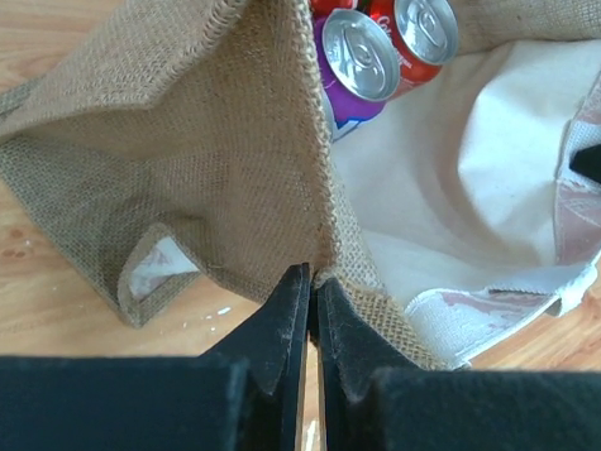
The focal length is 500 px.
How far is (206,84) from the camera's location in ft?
0.496

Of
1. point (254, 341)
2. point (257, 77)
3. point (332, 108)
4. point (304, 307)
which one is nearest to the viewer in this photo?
point (254, 341)

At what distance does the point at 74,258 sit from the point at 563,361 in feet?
1.509

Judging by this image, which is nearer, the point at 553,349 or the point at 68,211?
the point at 68,211

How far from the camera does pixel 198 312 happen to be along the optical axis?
12.11 inches

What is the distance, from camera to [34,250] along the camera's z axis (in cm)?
26.9

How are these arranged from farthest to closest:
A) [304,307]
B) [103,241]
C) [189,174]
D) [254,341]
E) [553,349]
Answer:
[553,349]
[103,241]
[189,174]
[304,307]
[254,341]

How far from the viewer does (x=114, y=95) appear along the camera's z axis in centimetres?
15.2

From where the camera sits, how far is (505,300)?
0.776 ft

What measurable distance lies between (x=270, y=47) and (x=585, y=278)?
0.206 meters

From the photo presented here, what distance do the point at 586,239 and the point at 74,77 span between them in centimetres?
26.0

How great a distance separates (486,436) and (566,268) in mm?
259

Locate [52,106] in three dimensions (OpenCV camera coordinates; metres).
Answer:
(-0.095, -0.045, 0.190)

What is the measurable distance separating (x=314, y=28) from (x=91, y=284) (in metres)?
0.187

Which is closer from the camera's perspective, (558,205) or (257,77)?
(257,77)

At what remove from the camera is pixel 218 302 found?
0.315 metres

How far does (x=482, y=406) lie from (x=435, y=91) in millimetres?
354

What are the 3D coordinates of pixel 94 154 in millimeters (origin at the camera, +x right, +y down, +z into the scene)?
(-115, -39, 277)

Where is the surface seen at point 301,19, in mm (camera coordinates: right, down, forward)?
(0, -46, 109)

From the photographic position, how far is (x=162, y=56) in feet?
0.442

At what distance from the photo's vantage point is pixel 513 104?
0.992 ft

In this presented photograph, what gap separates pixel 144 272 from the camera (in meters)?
0.282

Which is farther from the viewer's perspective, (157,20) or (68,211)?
(68,211)
